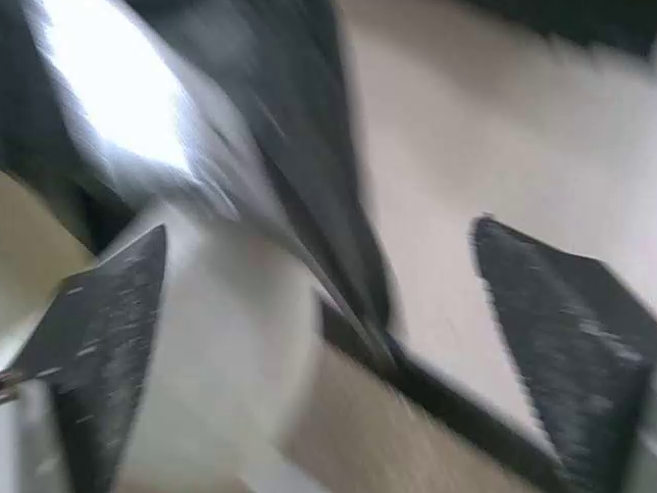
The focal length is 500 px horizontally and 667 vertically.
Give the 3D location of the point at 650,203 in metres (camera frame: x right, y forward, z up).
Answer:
(0.280, 0.459, 0.028)

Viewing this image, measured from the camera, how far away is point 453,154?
0.529m

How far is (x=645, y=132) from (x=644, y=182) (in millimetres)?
35

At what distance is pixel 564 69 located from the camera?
452 millimetres

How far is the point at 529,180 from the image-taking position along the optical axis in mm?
503

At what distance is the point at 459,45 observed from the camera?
48.6cm

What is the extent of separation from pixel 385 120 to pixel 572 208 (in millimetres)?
195

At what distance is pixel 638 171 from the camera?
17.93 inches

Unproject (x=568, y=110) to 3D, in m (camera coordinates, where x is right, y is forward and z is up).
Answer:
(0.213, 0.463, 0.091)

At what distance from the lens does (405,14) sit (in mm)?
497

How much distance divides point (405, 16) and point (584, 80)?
0.165 metres

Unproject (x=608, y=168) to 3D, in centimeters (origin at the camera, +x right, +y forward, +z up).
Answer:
(24.9, 46.6, 5.2)

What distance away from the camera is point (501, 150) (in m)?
0.504

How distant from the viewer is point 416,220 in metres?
0.577

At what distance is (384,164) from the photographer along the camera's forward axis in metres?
0.572
